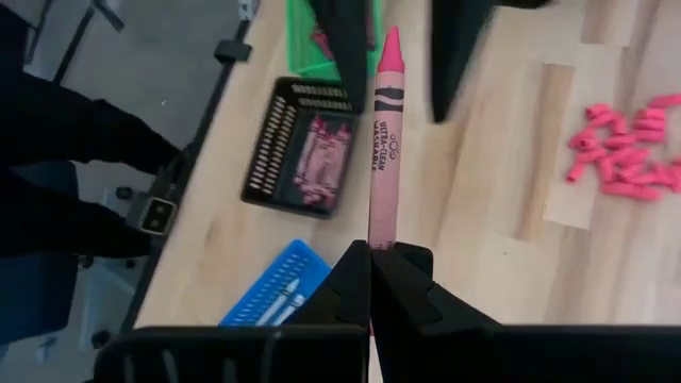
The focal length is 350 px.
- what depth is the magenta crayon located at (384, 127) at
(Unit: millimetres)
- 100 mm
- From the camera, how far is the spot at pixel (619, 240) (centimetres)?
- 32.4 cm
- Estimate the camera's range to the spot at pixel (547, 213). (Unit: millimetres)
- 347 mm
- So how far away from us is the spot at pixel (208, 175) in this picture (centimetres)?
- 46.8 cm
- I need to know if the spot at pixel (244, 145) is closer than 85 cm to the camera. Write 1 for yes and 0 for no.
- 1
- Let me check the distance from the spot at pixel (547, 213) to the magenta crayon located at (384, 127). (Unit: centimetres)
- 31.9 cm
